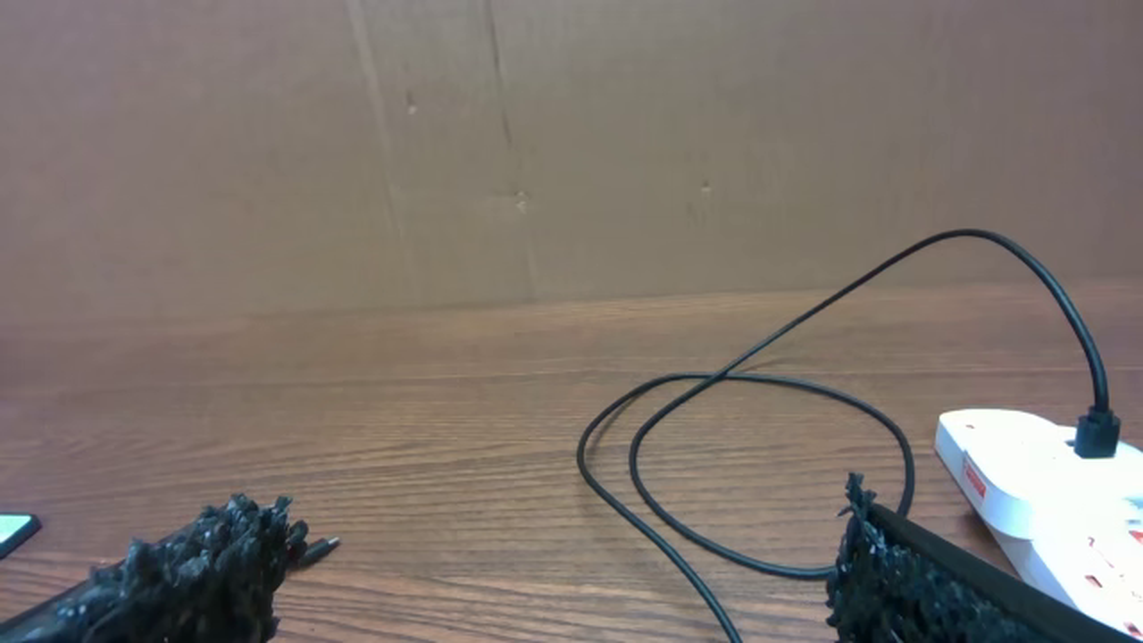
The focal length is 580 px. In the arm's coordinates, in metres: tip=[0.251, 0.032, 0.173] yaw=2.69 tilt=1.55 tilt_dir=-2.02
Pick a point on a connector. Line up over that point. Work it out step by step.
Connector: pixel (1097, 429)
Going straight down, the gripper lands: below the picture
Error right in the picture ≈ 0.227 m
Error up in the picture ≈ 0.142 m
Picture right, in the arm's axes = (cos(yaw), sin(yaw)) = (cos(2.69), sin(2.69)) = (-0.900, 0.436)
Picture up, in the arm's axes = (-sin(yaw), cos(yaw)) = (-0.436, -0.900)
Move = error right × picture right + error up × picture up = 0.227 × (-0.900, 0.436) + 0.142 × (-0.436, -0.900) = (-0.266, -0.029) m
Goal = tip + move = (0.251, 0.032) + (-0.266, -0.029) = (-0.015, 0.003) m
Length of the move = √((-0.266)² + (-0.029)²) = 0.268 m
Lined up to begin with (within 0.02 m)? 0.268 ≥ 0.02, so no
